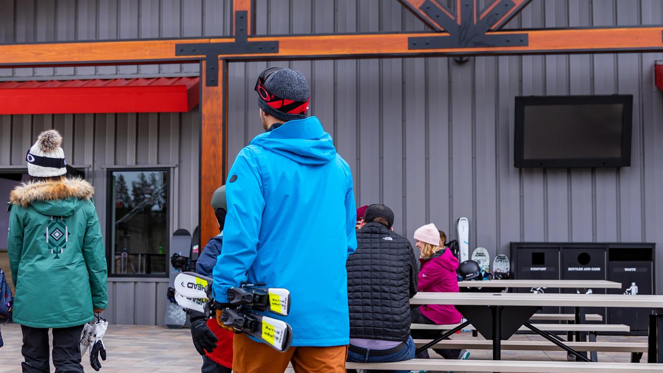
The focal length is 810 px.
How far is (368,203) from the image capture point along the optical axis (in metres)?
10.5

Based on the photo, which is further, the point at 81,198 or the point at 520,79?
the point at 520,79

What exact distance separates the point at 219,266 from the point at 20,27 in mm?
9782

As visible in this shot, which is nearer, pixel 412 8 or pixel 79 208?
pixel 79 208

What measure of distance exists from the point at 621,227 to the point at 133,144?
6441 millimetres

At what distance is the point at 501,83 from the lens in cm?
1058

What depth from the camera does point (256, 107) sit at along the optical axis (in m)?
11.1

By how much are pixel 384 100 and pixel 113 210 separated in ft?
12.9

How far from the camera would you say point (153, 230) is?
35.8 feet

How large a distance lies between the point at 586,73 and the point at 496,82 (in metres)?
1.12

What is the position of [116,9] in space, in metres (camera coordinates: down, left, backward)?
(-2.45, 2.98, -11.18)

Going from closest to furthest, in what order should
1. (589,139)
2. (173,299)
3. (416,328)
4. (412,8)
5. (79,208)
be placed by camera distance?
(173,299)
(79,208)
(416,328)
(412,8)
(589,139)

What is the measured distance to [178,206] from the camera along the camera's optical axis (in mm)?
10784

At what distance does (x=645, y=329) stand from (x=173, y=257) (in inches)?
220

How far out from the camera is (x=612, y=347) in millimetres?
5490

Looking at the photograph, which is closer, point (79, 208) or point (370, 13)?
point (79, 208)

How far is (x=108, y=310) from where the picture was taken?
1078cm

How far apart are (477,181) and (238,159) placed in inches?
315

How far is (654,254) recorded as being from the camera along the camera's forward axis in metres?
10.2

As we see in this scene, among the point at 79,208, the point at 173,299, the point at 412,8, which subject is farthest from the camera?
the point at 412,8

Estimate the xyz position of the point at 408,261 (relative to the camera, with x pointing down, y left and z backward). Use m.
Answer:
(0.42, -0.43, -4.58)

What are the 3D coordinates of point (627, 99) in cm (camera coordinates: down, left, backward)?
(-108, -367, -1022)

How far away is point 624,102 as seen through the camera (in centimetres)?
1021
